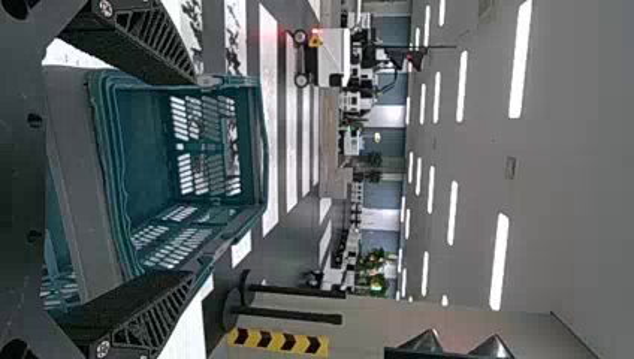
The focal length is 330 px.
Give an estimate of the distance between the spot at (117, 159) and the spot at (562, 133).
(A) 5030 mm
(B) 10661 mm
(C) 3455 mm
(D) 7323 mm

(C)

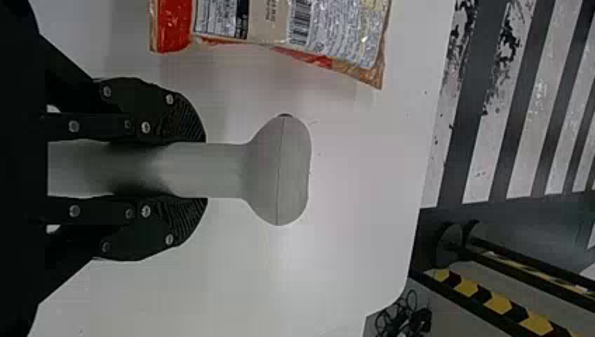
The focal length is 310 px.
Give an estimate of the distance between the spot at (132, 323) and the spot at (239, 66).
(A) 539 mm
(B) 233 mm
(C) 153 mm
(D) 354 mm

(B)

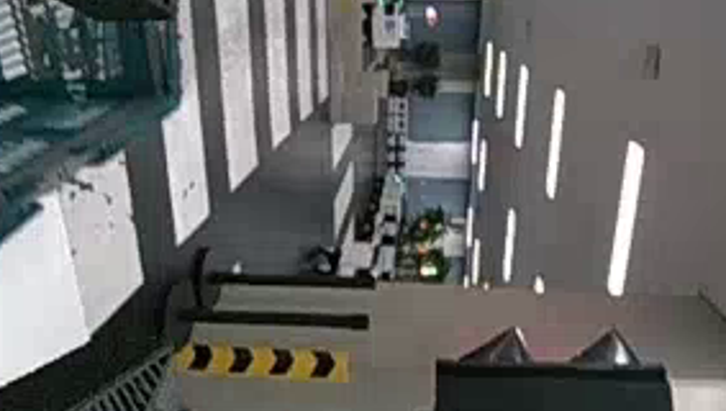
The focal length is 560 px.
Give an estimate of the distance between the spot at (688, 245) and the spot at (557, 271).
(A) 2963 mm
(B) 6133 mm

(A)

